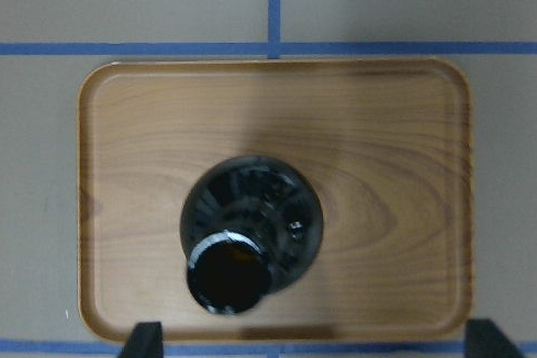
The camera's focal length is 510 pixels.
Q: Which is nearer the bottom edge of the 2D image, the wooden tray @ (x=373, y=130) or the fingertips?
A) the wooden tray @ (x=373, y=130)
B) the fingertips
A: B
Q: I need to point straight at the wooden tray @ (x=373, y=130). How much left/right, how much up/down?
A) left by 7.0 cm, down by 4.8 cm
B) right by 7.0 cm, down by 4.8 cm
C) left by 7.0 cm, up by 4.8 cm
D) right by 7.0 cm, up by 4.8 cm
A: D
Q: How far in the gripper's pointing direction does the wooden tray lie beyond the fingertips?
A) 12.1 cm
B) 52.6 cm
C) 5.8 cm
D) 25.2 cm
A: D
